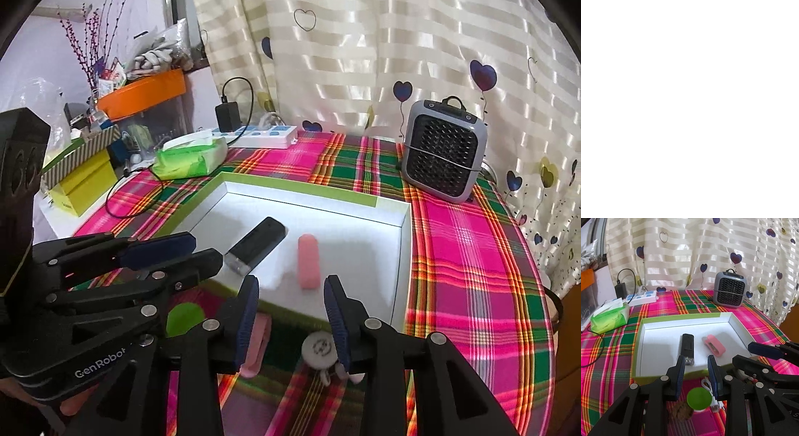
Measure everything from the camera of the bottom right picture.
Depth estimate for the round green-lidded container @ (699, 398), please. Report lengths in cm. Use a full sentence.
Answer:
Measured from the camera, the round green-lidded container @ (699, 398) is 11.6cm away.
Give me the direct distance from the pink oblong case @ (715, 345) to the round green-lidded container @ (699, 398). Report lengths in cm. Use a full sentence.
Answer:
The distance of the pink oblong case @ (715, 345) from the round green-lidded container @ (699, 398) is about 10.8cm.
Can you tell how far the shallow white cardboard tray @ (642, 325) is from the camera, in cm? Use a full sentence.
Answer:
The shallow white cardboard tray @ (642, 325) has a depth from the camera of 22.4cm.
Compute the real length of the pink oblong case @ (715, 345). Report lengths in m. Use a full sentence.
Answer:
Tip to tip, the pink oblong case @ (715, 345) measures about 0.049m.
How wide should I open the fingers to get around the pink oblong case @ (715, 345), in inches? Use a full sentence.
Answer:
A grasp on the pink oblong case @ (715, 345) requires a jaw opening of about 1.1in.
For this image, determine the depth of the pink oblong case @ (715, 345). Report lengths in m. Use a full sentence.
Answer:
The pink oblong case @ (715, 345) appears at a camera distance of 0.199m.
